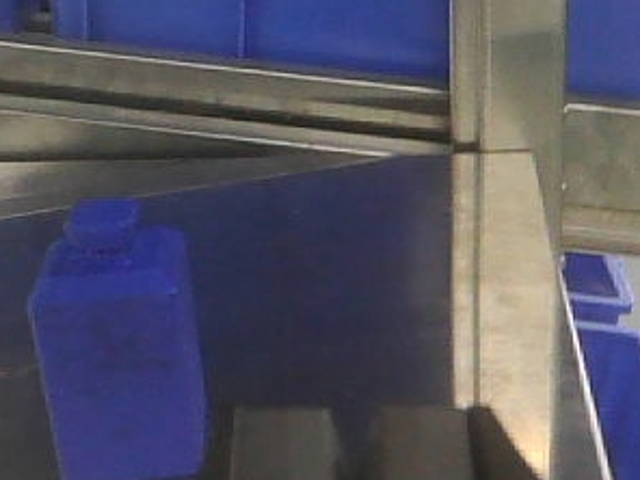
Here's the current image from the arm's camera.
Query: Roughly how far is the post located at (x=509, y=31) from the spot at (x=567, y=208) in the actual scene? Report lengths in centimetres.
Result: That's roughly 14.3 centimetres.
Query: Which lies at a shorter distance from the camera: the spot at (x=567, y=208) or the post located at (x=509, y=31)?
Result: Pretty sure it's the post located at (x=509, y=31).
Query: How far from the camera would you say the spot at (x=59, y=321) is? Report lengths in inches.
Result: The depth is 12.6 inches.
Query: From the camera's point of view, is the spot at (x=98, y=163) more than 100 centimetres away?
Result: no
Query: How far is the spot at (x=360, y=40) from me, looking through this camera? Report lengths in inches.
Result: 25.6 inches or so.
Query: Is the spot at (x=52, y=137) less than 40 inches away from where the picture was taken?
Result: yes
